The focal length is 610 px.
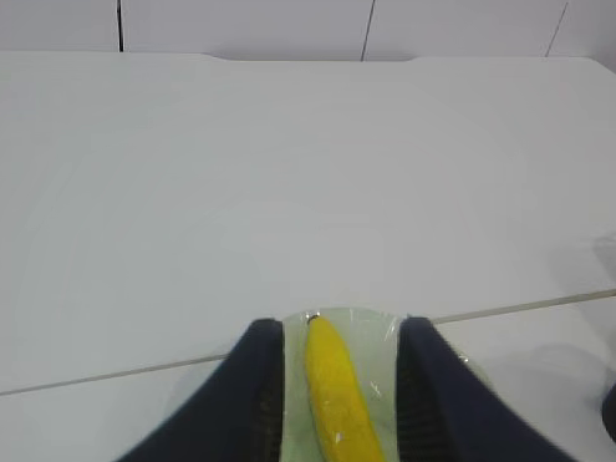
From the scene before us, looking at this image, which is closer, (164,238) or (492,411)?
(492,411)

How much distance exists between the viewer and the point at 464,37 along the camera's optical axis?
43.49 inches

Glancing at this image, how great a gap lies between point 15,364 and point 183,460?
47.8cm

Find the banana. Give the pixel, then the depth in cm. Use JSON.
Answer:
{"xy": [349, 433], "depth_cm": 43.9}

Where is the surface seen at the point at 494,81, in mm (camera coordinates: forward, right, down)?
(1064, 331, -265)

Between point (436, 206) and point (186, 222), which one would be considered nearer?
point (186, 222)

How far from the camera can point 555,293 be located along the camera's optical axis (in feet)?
2.121

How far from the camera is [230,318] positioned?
56.0 cm

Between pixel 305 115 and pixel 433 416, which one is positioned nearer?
pixel 433 416

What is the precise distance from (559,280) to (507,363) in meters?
0.152

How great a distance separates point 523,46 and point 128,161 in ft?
2.658

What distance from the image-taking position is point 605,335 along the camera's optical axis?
60.6 centimetres

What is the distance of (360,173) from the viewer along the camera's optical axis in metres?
0.776

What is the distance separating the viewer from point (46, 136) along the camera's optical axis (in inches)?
29.37

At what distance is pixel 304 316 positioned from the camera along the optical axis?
1.639 ft

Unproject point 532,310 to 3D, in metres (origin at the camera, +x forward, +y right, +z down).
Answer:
(0.620, 0.228, 0.081)

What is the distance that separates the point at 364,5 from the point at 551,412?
72.2 centimetres

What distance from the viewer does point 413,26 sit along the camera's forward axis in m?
1.057
